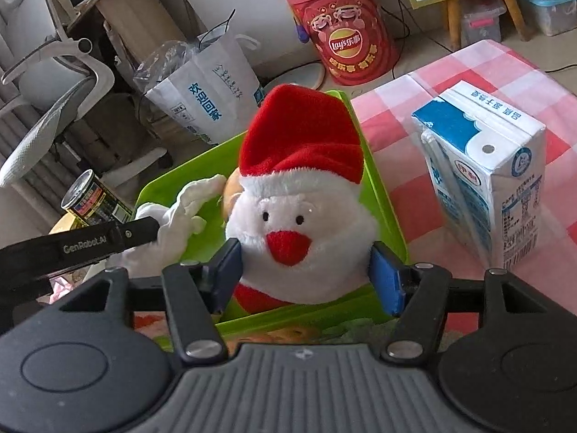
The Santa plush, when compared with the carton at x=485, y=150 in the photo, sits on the left.
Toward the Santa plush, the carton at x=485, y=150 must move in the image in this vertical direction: down.
